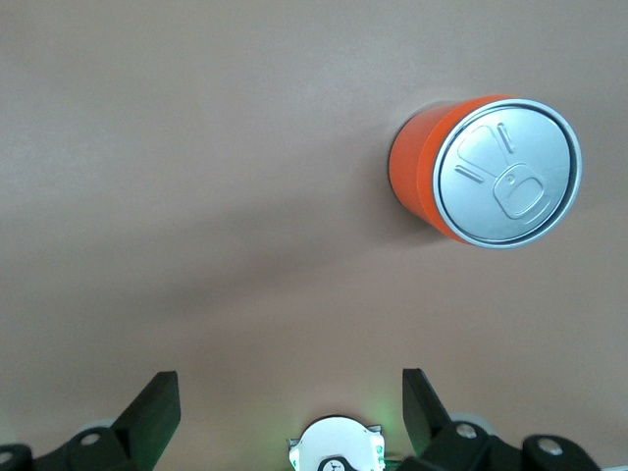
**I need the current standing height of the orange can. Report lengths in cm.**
about 20.3 cm

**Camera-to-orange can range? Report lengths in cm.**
about 41.2 cm

